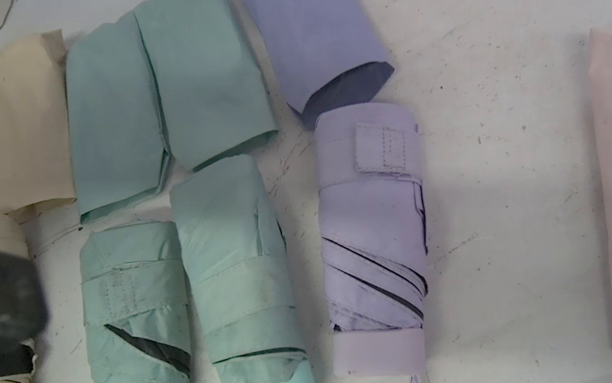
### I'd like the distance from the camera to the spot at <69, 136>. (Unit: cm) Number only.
35.9

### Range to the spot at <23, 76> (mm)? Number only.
382

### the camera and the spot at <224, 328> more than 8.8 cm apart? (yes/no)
Yes

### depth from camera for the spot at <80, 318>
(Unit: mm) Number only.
301

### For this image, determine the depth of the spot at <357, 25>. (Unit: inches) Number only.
11.5

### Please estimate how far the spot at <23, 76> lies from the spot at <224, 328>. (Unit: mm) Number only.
317

